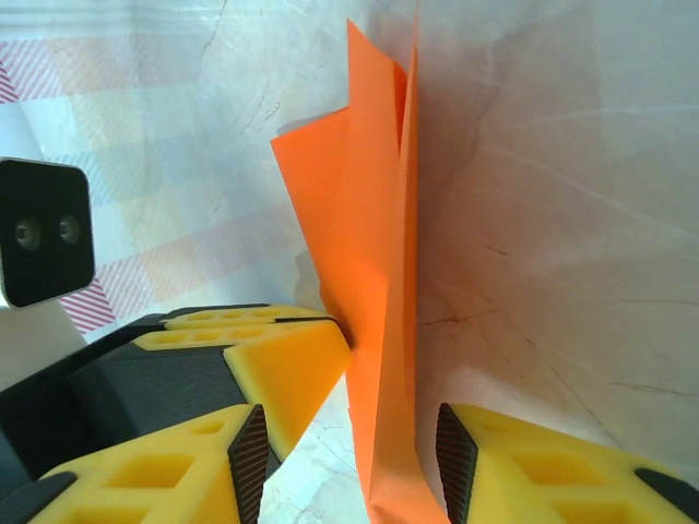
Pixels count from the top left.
Judging from the image, how far is the point at (235, 195) from the point at (620, 420), in centimetres? Roughly is fine.
Answer:
14 cm
I'd like to know how much farther the paper @ (377, 284) is than the point at (477, 18) from where the camera is. I need it in centimetres. Roughly is fine.
Answer:
5 cm
The point at (94, 123) vs the point at (620, 420): how much deeper into the scene is the first, in centimetres? Roughly is fine.
Answer:
22 cm
Please report the distance between the lens and the point at (217, 114). I need it in centimetres. Roughly is fine.
Answer:
16 cm
depth from camera for the point at (576, 146)
I need it in centimetres. Roughly is fine.
Answer:
7 cm
Range to the point at (235, 195), in centimetres? Roughly is fine.
Answer:
17 cm
